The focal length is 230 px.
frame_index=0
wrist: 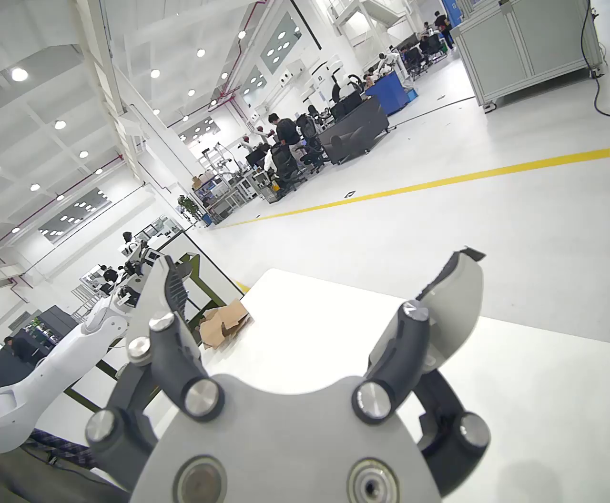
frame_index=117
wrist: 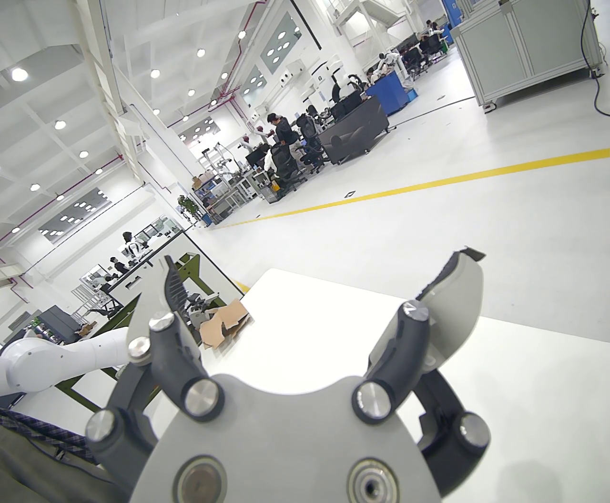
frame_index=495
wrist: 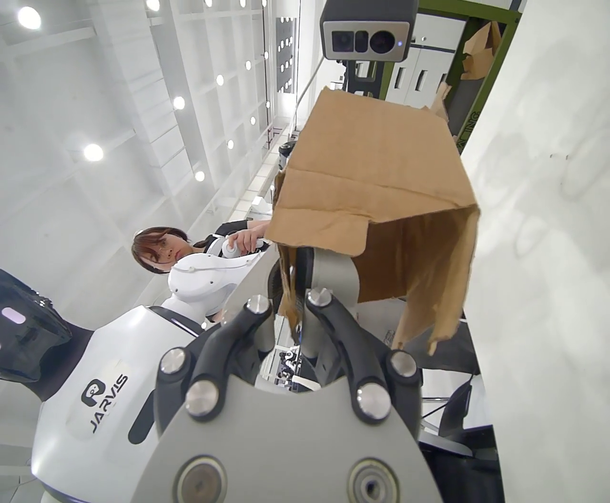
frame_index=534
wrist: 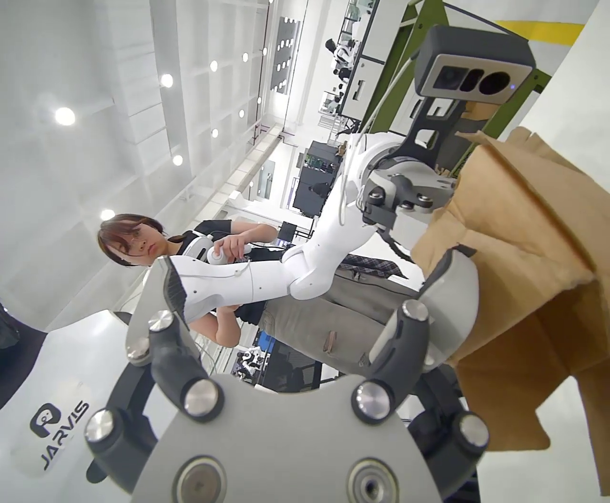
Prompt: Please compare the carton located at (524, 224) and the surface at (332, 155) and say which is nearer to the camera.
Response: The carton located at (524, 224).

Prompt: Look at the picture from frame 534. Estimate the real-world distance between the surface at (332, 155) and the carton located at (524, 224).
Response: Roughly 4.51 meters.

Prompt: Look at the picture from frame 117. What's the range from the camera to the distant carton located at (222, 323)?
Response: Roughly 0.64 meters.

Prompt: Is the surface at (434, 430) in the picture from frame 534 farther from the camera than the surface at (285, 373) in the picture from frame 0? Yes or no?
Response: No.

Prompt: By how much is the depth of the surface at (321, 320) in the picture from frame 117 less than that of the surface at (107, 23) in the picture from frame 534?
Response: 2.04 meters.

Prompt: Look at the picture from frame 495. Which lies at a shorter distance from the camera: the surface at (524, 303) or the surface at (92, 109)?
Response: The surface at (524, 303).

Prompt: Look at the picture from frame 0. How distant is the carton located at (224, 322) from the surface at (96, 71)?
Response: Roughly 5.52 meters.

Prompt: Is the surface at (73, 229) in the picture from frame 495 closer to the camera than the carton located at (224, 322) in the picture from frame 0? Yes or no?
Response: No.

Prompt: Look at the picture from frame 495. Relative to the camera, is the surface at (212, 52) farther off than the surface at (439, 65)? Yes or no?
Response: Yes.

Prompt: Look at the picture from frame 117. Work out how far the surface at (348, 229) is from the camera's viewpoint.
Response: Roughly 1.91 meters.

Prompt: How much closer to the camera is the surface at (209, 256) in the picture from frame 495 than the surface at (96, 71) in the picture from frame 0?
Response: 3.08 meters.

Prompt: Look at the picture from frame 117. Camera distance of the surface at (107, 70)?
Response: Roughly 3.34 meters.

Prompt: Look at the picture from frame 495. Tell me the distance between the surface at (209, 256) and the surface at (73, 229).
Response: Roughly 3.68 meters.

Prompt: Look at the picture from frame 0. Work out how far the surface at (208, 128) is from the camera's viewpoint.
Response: Roughly 5.55 meters.

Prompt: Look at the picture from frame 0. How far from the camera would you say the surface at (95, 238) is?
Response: Roughly 4.43 meters.

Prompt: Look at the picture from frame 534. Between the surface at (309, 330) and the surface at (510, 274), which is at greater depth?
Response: The surface at (309, 330).

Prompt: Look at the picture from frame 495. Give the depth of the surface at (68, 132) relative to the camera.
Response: Roughly 2.60 meters.

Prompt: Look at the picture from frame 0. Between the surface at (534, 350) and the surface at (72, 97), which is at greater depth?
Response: The surface at (72, 97).

